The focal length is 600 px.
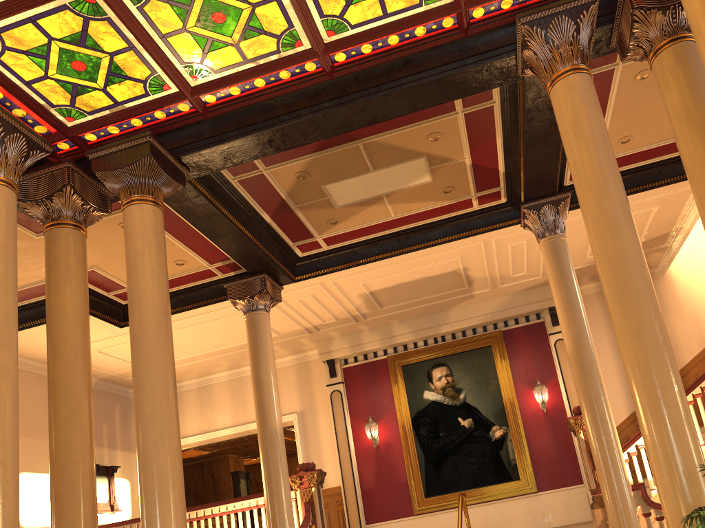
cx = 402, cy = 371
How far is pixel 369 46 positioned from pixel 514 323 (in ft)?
27.0

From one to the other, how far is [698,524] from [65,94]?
236 inches

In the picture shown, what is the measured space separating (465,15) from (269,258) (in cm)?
413

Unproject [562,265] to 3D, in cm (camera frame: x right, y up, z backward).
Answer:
(209, 136, -776)

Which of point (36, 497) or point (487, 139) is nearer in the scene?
point (487, 139)

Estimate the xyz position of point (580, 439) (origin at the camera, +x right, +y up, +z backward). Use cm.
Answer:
(258, -98, -847)

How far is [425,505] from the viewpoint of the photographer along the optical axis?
1227 cm

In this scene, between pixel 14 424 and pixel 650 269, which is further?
pixel 650 269

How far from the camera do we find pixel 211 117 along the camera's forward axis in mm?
5674

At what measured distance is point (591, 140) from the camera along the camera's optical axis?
4649mm

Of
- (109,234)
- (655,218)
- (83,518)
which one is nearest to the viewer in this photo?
(83,518)

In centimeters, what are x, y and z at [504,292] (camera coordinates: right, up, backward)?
(214, 161, -1235)

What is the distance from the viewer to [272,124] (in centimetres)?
563

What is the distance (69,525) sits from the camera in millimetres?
4892

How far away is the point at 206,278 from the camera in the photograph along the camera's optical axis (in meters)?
9.05

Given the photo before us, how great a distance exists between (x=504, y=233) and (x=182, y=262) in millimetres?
4968

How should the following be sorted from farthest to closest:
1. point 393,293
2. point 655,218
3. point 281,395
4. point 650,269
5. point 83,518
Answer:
point 281,395 → point 650,269 → point 393,293 → point 655,218 → point 83,518

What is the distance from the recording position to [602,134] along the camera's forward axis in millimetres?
4674

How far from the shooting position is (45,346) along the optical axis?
10710 mm

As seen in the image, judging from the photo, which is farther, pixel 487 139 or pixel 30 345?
pixel 30 345

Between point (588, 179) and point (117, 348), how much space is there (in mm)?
9712

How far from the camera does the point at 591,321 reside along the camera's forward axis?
499 inches

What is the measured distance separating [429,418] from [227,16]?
9071mm
